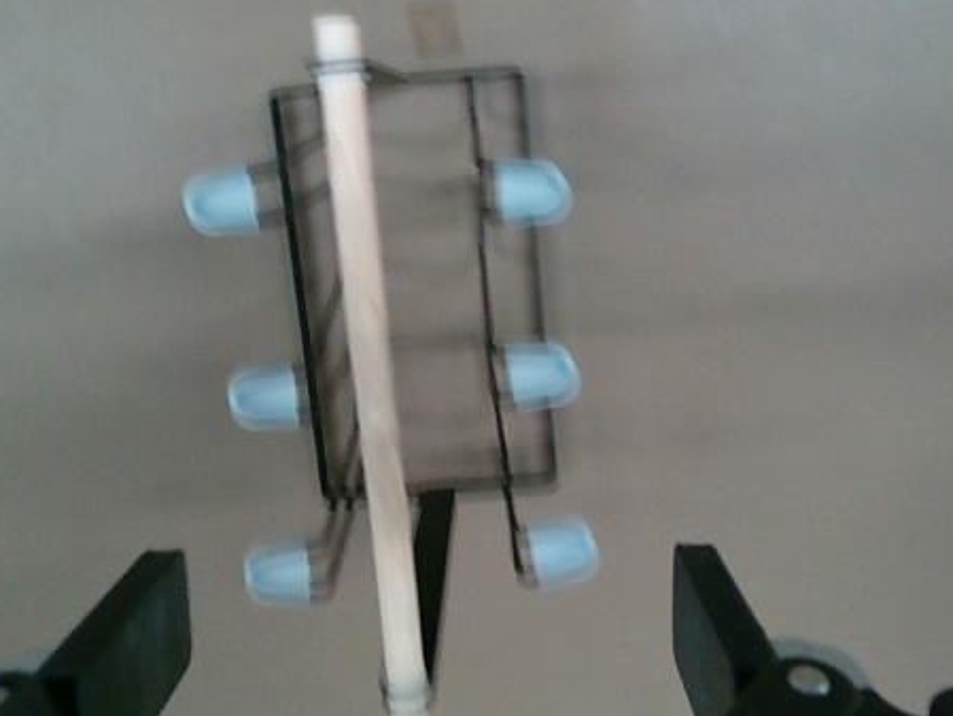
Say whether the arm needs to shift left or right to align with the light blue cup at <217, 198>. Left, judging by the image.
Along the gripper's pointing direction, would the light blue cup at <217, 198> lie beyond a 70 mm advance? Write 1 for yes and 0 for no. 1
